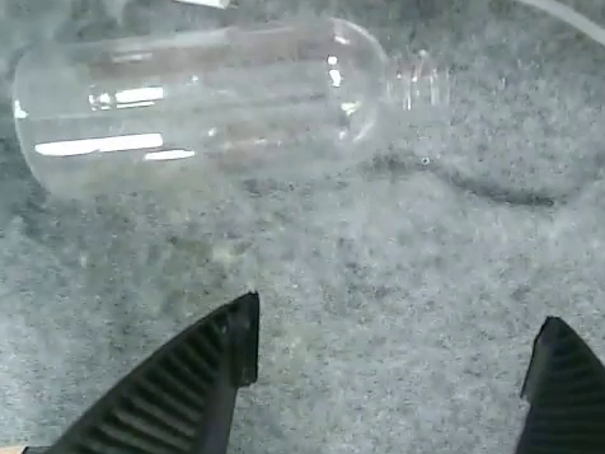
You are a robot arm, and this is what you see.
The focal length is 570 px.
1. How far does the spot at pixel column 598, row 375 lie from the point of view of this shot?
Approximately 10.1 centimeters
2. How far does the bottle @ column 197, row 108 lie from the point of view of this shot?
Approximately 18.5 centimeters
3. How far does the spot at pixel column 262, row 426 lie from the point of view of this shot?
Approximately 23.5 centimeters
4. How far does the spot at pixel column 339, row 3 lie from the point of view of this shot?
Approximately 17.0 centimeters
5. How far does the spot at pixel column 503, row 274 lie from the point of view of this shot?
Approximately 20.0 centimeters
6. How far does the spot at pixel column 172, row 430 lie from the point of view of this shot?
Approximately 9.3 centimeters
